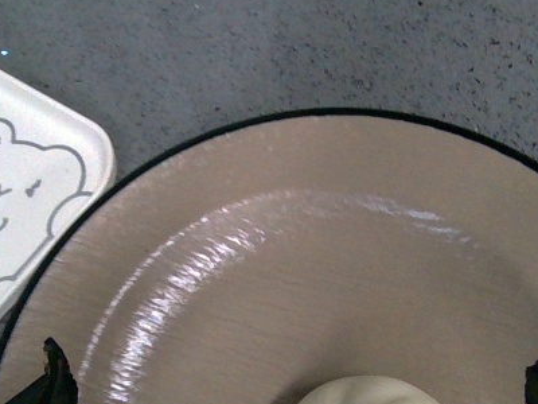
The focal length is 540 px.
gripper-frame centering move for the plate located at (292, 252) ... right 0.8cm, then down 2.8cm
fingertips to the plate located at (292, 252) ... 10.9cm
